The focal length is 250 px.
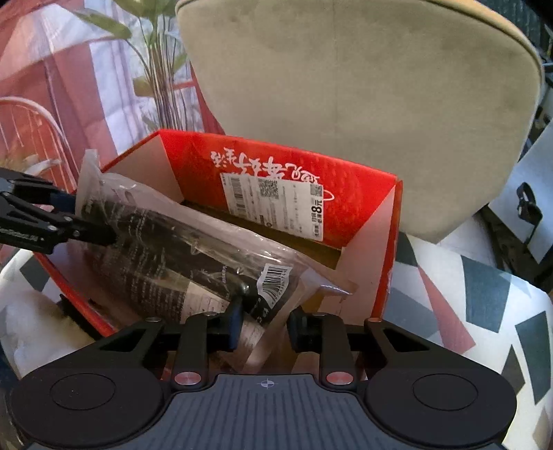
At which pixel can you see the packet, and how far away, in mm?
[166,249], 161 mm

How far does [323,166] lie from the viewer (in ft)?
0.778

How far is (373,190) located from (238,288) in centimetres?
16.4

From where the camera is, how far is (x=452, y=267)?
0.952 ft

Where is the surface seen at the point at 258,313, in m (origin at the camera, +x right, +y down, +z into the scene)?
(-0.003, 0.037, 0.132)

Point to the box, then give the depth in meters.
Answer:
(366, 187), 0.228 meters

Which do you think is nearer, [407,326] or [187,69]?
[407,326]

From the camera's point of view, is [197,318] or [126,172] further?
[126,172]

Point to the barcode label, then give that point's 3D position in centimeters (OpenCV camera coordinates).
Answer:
(274, 282), at (0.6, 2.1, 13.4)

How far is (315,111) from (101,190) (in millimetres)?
221

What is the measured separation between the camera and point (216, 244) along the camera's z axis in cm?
14.9

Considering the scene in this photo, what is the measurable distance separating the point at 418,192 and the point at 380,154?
0.077 metres

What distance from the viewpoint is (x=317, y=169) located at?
0.241 meters

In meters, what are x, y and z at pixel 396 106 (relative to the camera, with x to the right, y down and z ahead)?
(0.121, -0.123, 0.189)

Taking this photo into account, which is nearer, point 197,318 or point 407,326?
point 197,318

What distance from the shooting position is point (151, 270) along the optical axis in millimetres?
166

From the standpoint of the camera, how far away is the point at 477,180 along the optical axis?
0.721 ft

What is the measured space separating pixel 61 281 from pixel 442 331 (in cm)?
36.9

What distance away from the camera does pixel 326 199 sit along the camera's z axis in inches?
10.20

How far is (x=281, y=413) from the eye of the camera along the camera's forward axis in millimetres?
45
